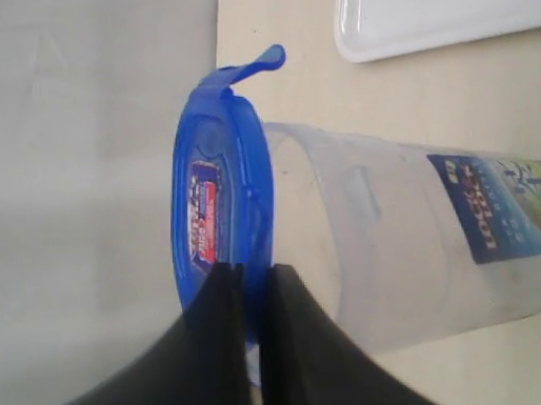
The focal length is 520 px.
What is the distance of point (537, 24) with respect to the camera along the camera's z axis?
0.815ft

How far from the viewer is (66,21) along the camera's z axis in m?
0.496

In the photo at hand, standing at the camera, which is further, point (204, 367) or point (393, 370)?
point (393, 370)

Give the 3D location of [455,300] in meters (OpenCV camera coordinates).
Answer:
(0.055, 0.029, 0.156)

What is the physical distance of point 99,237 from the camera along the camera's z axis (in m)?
0.529

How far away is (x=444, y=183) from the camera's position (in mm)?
164

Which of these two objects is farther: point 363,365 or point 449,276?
point 449,276

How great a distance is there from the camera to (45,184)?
0.501m

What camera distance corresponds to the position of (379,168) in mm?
150

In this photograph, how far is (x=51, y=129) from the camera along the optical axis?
499 mm

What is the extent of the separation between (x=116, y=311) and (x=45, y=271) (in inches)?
3.27

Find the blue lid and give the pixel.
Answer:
(221,214)

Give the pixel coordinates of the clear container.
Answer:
(420, 245)

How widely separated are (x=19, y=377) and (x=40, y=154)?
215 millimetres

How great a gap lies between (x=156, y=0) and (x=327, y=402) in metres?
0.539

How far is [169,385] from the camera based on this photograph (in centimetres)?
6.8

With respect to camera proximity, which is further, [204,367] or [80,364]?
[80,364]

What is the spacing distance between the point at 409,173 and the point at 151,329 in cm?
46.6

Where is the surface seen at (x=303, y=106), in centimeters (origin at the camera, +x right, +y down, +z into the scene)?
(2.7, -8.0, 42.8)
